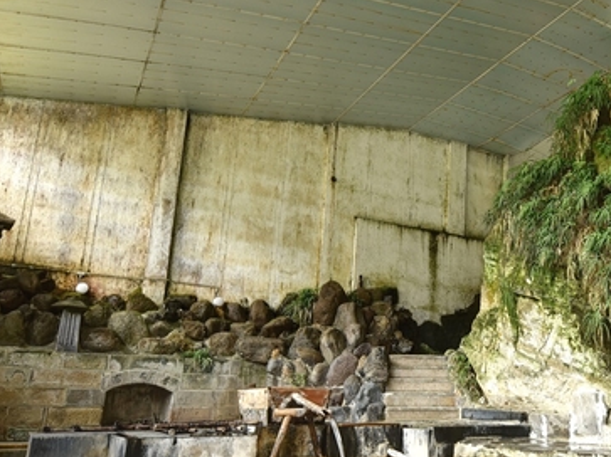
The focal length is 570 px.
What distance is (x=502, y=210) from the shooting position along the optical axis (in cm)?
935

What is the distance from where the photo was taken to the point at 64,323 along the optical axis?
11.9 m

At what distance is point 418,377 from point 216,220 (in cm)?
647

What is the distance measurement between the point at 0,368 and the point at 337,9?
825 centimetres

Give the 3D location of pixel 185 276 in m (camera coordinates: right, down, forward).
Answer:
(-2.47, 1.19, 14.65)

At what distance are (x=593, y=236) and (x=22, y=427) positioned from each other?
9.71 metres

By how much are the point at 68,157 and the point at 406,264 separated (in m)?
8.02

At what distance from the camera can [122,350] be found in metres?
12.4

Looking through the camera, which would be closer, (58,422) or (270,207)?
(58,422)

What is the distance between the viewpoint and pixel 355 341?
1273 centimetres

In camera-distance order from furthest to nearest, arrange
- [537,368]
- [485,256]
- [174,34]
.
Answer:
[174,34] → [485,256] → [537,368]

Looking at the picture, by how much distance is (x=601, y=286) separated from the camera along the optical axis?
21.6 feet

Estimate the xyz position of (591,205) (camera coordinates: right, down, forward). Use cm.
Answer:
(409, -36, 751)

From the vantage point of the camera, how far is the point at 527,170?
9.18 m

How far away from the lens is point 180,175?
1518 centimetres

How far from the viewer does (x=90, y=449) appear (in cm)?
819

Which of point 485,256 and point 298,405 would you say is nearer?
point 298,405

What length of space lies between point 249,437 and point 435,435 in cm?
240

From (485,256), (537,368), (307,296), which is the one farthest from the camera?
(307,296)

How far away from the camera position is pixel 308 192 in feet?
51.2

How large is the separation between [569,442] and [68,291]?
10.9 metres

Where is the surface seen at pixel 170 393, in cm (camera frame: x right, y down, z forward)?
(-233, 321, 1190)

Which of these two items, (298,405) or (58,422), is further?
(58,422)
